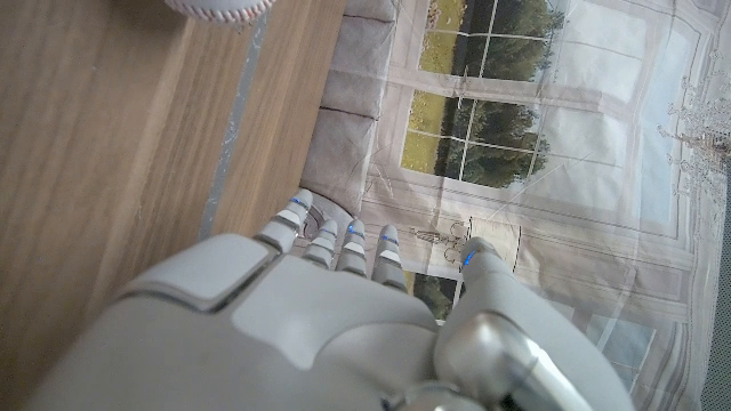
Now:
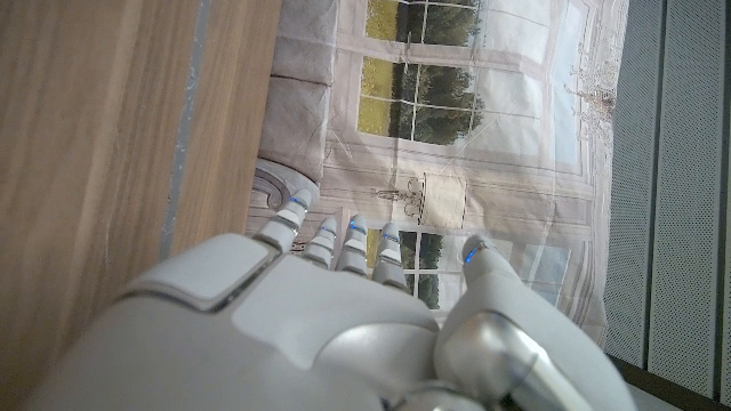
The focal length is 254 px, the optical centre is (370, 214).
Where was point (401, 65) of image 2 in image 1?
[454, 100]
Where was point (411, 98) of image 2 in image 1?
[463, 135]
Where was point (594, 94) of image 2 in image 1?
[701, 137]
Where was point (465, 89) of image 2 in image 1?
[527, 129]
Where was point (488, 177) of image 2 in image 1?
[548, 229]
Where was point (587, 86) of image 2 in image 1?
[692, 128]
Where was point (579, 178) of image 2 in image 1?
[673, 242]
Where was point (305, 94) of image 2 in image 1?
[351, 127]
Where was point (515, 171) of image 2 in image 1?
[584, 226]
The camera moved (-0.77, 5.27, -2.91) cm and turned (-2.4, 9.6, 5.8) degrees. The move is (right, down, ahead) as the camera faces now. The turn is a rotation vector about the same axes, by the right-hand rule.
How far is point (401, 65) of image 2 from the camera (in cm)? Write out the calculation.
Same point in image 1: (454, 100)
Lens distortion: small, but non-square pixels can throw off triangulation
Estimated depth ≈ 55.3 cm
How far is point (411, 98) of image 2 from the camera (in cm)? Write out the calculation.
Same point in image 1: (463, 135)
Lens distortion: small, but non-square pixels can throw off triangulation
Estimated depth ≈ 55.8 cm
